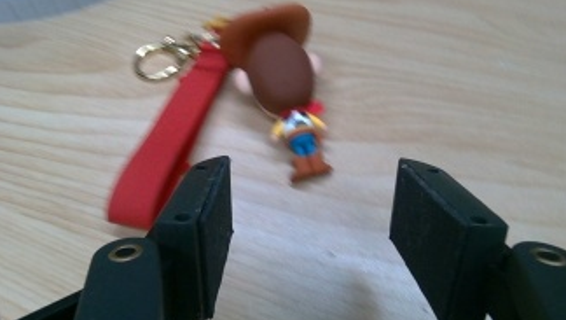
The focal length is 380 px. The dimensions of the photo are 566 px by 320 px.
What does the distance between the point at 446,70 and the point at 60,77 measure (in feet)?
0.593

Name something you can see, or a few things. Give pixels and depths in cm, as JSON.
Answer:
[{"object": "small cowboy-figure keychain", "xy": [285, 70], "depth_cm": 14.4}, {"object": "red strap", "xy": [168, 146], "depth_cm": 13.8}]

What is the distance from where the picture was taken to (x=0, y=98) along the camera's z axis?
0.553 feet

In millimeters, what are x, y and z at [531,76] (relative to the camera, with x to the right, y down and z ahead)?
(117, -39, 179)

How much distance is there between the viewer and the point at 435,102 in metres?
0.169

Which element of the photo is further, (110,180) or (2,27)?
(2,27)

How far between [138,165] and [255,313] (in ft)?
0.210

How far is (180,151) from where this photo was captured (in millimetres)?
139

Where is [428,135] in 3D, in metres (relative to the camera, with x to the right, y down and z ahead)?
(0.060, -0.010, 0.158)

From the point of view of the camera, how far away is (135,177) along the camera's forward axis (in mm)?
128

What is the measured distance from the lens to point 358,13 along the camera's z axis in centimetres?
20.6

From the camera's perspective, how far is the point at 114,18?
203 millimetres

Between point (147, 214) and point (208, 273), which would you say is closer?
point (208, 273)

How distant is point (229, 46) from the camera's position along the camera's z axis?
15.7 cm

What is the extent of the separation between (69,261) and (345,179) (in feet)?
0.330

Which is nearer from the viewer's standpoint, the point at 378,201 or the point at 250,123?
the point at 378,201

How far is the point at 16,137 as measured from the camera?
0.511 feet

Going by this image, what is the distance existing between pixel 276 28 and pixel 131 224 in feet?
0.304
